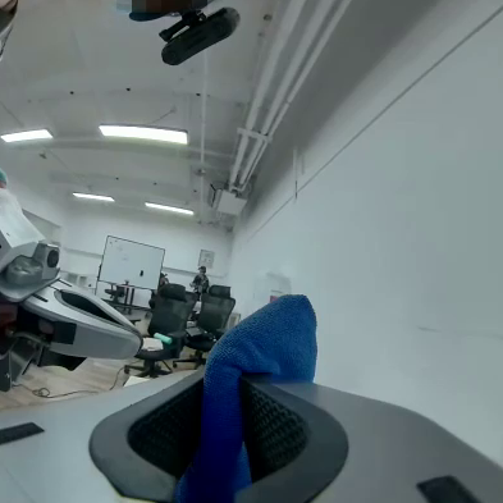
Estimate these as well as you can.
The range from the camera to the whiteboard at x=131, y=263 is 3590 mm.
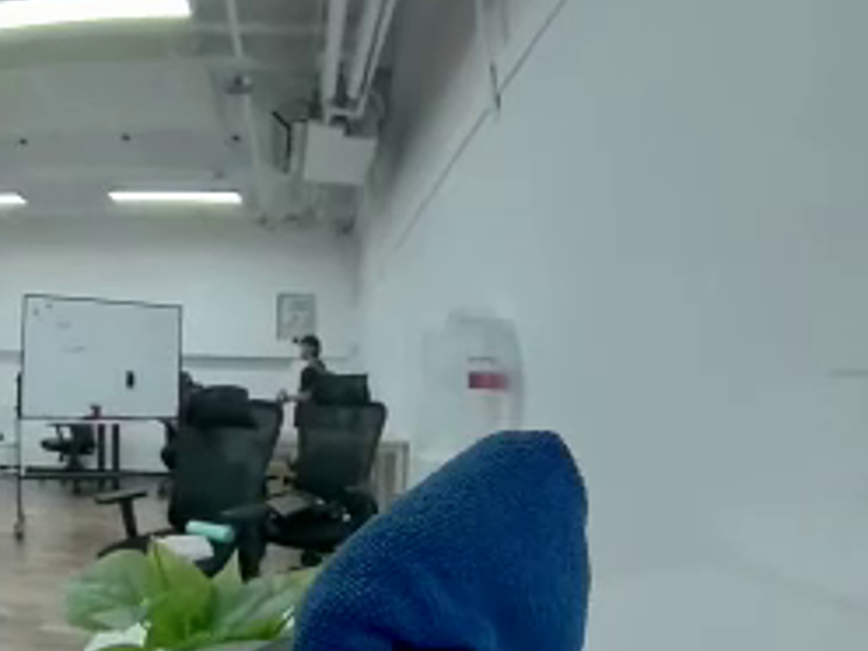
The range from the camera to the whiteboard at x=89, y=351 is 3668 mm.
